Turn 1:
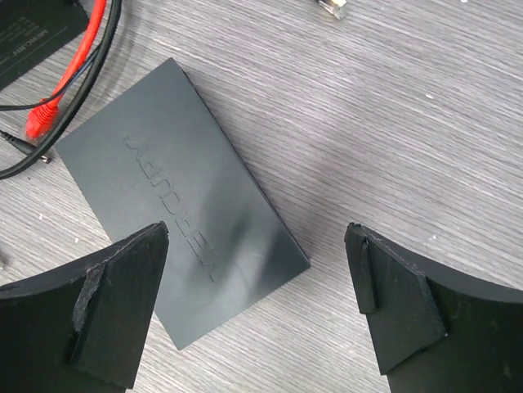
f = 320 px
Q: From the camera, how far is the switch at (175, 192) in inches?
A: ~7.9 inches
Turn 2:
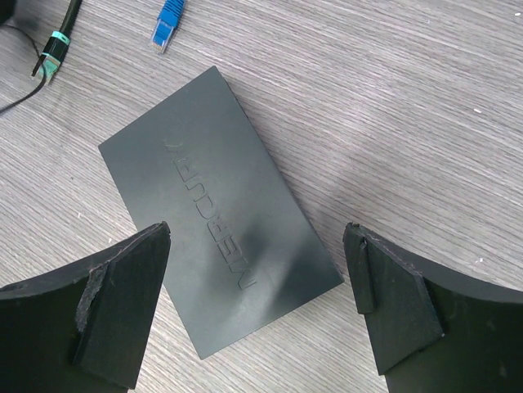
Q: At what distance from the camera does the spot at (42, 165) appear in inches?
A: ~10.3 inches
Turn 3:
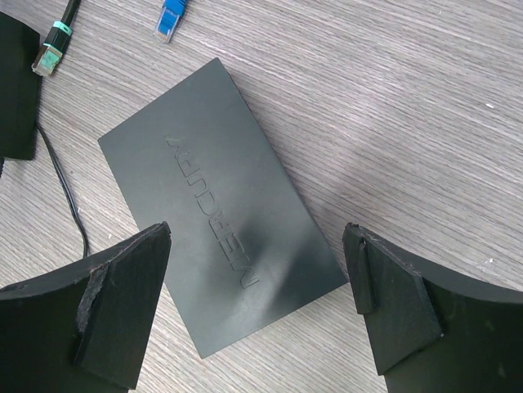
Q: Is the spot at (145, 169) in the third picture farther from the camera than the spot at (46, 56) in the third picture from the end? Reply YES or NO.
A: NO
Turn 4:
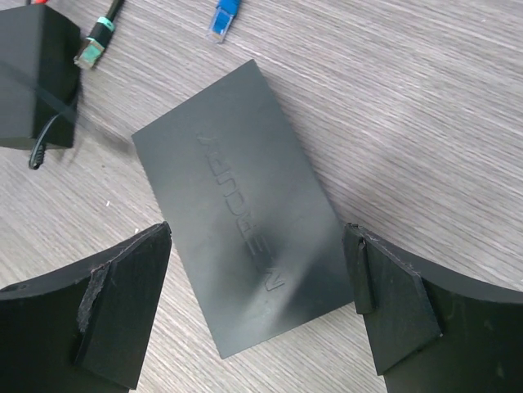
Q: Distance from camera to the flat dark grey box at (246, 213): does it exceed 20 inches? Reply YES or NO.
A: NO
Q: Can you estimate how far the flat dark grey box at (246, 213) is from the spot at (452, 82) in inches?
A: ~5.8 inches
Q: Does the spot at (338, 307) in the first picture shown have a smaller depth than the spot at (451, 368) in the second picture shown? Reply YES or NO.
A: NO
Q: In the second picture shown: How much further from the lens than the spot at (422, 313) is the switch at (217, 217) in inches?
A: ~4.7 inches
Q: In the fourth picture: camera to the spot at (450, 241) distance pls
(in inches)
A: ~7.2 inches
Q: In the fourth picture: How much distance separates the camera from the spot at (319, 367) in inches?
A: ~7.7 inches
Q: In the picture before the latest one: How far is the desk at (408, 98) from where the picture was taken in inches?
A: ~7.8 inches
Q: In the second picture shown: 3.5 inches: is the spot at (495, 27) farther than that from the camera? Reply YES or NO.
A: YES
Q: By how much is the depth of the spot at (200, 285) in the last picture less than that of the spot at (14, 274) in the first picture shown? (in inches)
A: 1.8 inches
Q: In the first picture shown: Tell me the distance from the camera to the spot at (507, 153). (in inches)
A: ~7.8 inches
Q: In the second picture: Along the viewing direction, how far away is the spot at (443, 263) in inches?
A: ~7.5 inches
